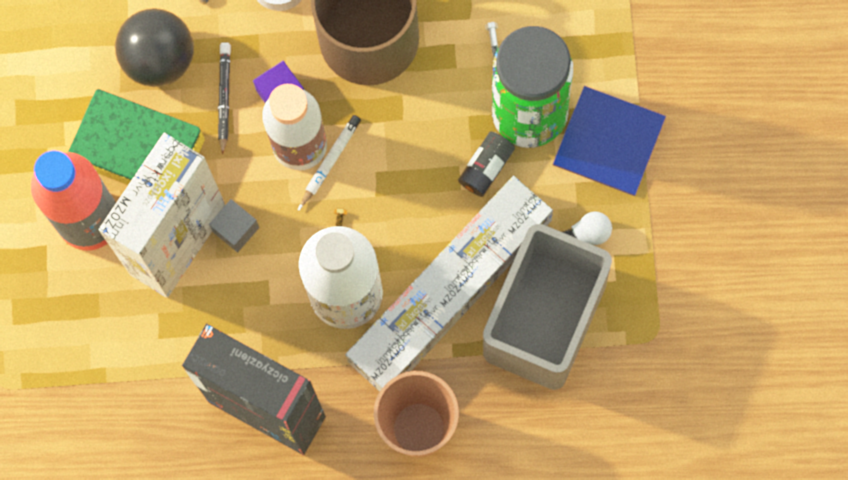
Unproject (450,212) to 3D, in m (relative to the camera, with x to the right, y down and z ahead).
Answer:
(0.022, -0.023, 1.943)

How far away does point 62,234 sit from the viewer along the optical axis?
1901 mm

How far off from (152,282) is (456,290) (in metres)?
0.25

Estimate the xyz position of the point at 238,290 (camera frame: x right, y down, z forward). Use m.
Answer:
(-0.156, 0.042, 1.932)

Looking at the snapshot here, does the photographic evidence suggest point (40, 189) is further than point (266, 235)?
No

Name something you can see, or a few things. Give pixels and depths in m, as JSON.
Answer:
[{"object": "box", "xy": [255, 389], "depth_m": 1.732}, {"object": "pen", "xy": [330, 159], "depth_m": 1.948}]

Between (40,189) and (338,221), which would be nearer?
(40,189)

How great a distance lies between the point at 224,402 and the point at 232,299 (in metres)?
0.13

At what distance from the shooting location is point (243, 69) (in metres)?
1.98

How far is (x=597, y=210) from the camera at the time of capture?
1.94m

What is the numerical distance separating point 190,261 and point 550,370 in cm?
32.6

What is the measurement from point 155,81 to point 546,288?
1.217 ft

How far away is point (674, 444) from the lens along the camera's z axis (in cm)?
189.4

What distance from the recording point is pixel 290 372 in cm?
173.4

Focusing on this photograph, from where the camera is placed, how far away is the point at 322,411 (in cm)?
187.1

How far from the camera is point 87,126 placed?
193.4 centimetres

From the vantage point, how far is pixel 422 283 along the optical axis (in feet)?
6.21
